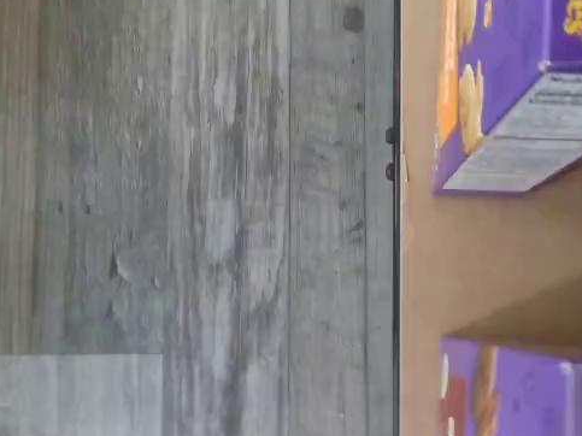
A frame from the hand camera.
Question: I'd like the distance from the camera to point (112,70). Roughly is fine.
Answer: 46cm

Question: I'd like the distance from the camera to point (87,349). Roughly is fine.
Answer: 44cm

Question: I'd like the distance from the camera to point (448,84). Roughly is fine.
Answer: 32cm

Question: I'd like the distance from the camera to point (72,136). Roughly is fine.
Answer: 46cm

